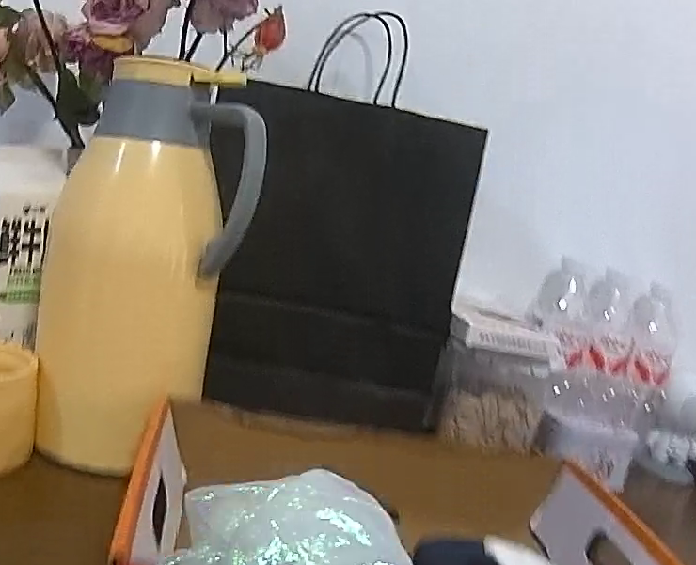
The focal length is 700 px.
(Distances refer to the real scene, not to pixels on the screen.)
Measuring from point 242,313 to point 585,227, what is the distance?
1.372 feet

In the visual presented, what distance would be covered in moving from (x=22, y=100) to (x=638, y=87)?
70.2cm

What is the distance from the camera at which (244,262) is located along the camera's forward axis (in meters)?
0.647

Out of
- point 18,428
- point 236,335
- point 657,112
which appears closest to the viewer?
point 18,428

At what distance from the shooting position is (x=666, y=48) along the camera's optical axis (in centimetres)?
78.0

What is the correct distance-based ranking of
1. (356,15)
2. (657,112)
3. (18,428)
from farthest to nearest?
(657,112), (356,15), (18,428)

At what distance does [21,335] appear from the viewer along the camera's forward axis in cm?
55.5

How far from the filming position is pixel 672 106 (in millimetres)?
792

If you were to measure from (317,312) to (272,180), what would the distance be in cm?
13.0

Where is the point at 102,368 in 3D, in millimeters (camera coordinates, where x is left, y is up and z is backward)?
(178, -59, -485)

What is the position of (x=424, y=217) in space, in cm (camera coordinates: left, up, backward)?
(-7.1, 6.1, -65.3)

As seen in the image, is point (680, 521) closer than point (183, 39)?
No

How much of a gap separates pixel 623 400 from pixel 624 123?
32.9cm

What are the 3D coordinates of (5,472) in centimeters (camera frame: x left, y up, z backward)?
(25.1, -13.2, -45.7)

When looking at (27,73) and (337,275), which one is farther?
(337,275)

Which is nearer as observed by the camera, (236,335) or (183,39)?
(183,39)

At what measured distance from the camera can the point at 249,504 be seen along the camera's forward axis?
139mm

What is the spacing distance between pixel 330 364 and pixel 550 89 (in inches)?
16.05

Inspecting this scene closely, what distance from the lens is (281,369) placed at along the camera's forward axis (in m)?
0.657

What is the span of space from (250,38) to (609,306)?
515 millimetres

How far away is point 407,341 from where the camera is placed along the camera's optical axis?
0.666 metres

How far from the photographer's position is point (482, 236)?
0.785 metres

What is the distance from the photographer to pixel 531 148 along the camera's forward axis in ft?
2.548
